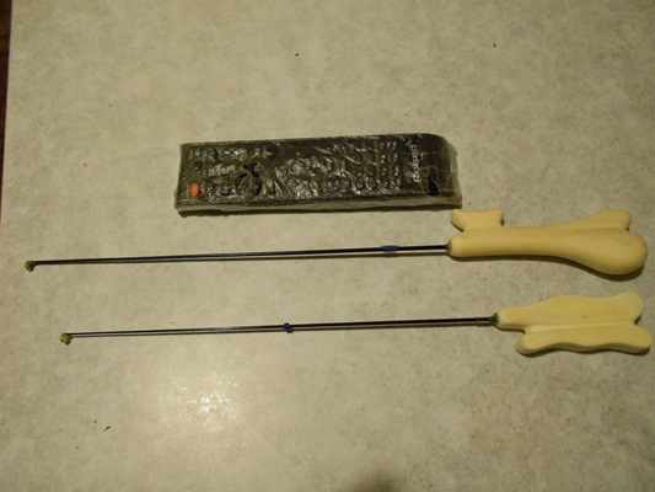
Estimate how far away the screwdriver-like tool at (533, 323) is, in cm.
32.4
